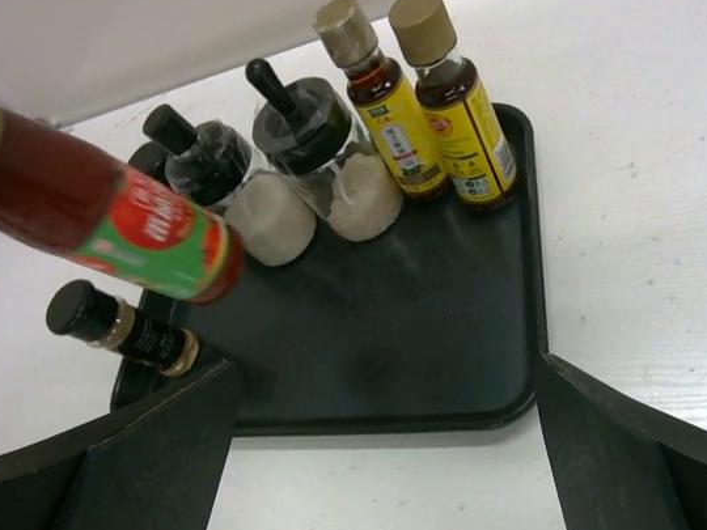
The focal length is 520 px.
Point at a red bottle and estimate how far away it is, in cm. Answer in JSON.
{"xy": [55, 193], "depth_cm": 20.3}
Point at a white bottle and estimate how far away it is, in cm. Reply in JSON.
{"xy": [274, 220], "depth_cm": 38.7}
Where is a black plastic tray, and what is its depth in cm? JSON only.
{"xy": [410, 330], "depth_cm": 35.1}
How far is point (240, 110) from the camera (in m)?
0.55
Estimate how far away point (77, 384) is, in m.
0.47
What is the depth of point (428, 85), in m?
0.28
